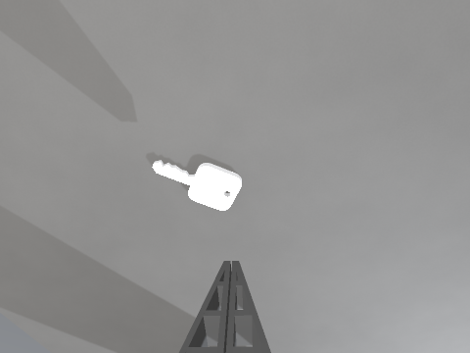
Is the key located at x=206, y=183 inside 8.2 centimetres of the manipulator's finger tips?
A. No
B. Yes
B. Yes

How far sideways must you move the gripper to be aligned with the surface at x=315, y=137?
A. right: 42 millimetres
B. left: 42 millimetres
A. right: 42 millimetres

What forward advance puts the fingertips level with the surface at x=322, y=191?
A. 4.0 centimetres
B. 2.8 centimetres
A. 4.0 centimetres

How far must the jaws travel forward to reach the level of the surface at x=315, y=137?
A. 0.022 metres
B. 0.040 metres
B. 0.040 metres

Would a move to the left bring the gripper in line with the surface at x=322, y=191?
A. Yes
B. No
B. No

